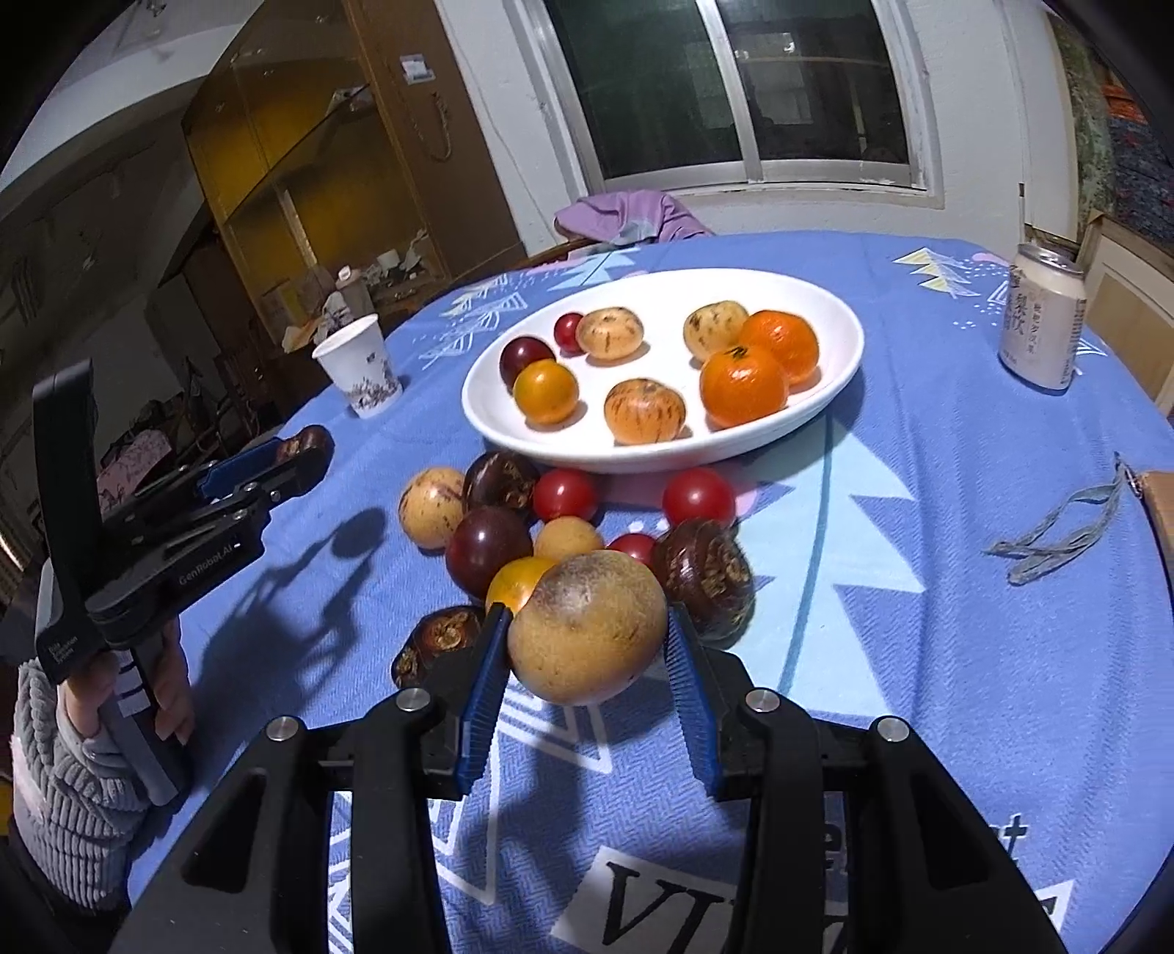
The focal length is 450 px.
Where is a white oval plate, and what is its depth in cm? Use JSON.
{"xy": [662, 299], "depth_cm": 35.0}
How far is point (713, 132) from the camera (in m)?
1.015
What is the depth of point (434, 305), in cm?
64.1
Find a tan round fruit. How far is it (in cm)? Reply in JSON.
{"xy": [593, 624], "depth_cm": 10.0}
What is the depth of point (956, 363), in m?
0.222
